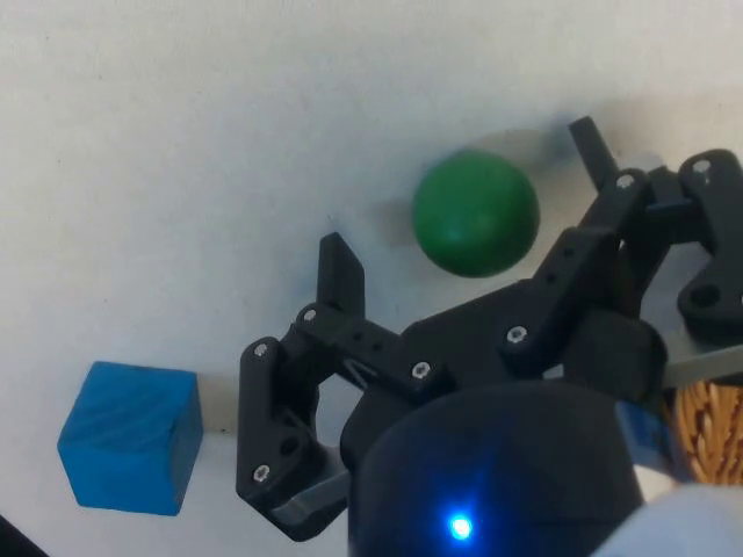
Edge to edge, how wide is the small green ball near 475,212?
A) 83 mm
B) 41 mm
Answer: B) 41 mm
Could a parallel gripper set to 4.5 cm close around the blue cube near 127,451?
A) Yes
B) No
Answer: B) No
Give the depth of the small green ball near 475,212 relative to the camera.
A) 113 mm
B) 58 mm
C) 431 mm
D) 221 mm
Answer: D) 221 mm
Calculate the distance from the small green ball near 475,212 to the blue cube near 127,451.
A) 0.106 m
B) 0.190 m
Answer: B) 0.190 m
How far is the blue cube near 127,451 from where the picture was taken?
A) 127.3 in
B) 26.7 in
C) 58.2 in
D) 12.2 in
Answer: D) 12.2 in
